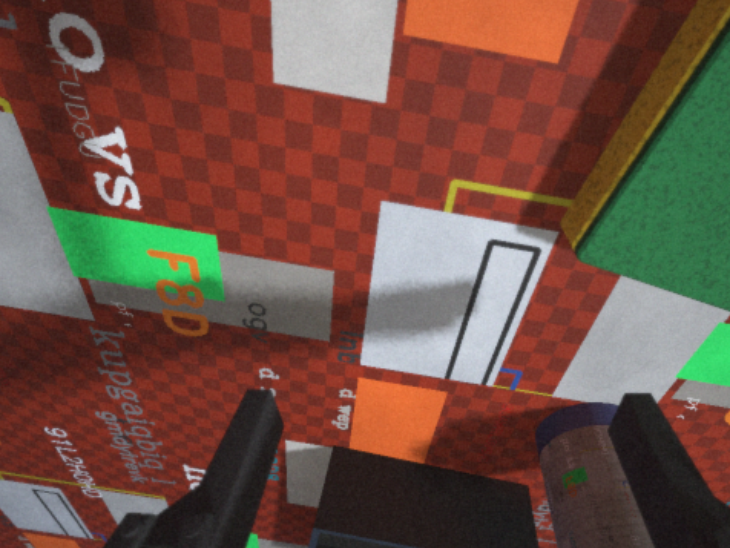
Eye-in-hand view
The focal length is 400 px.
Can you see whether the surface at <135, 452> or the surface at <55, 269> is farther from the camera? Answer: the surface at <135, 452>
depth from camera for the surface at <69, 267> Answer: 8.6 in
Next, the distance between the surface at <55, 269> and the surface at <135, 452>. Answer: 6.6 in
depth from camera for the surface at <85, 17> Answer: 5.9 in
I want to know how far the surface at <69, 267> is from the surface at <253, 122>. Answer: 5.2 in
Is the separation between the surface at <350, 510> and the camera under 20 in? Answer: yes
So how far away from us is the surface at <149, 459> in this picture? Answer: 12.8 in
